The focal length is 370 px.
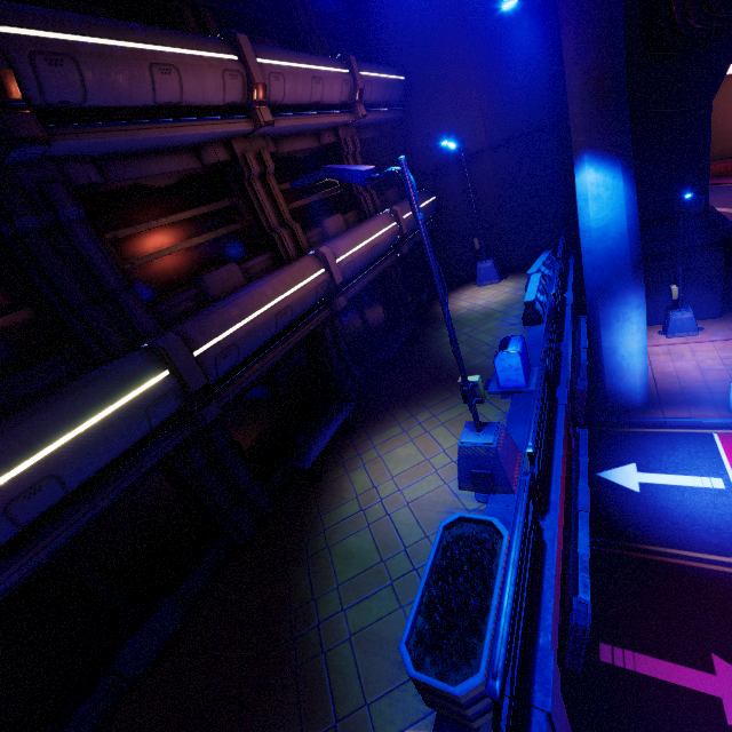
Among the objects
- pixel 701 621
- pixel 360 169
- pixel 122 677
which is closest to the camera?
pixel 360 169

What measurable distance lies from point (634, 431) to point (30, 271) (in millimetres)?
16170

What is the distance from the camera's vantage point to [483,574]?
4.77 metres

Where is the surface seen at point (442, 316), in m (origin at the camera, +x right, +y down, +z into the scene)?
(3.20, -2.10, 15.42)

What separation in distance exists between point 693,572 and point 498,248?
13377mm

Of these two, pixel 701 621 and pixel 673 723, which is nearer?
pixel 673 723

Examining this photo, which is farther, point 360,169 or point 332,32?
point 332,32

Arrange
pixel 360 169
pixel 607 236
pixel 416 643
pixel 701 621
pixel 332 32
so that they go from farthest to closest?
1. pixel 332 32
2. pixel 607 236
3. pixel 701 621
4. pixel 360 169
5. pixel 416 643

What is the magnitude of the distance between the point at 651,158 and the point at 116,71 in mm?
17716

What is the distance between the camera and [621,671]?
748cm

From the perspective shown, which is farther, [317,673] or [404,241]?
[404,241]

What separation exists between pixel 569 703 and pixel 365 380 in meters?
9.23

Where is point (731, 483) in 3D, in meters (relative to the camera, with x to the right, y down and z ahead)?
(9.89, 3.17, 9.91)

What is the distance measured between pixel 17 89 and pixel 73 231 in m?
1.79

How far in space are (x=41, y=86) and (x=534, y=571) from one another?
9.45 metres

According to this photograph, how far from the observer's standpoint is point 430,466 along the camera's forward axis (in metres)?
8.05

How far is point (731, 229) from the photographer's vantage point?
45.5ft

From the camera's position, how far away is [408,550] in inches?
254

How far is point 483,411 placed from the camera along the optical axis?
29.7ft

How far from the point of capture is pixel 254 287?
794cm

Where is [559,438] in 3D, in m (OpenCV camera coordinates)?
(3.70, 1.38, 6.98)

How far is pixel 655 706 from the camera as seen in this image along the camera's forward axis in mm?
6914

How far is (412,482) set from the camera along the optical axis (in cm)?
784
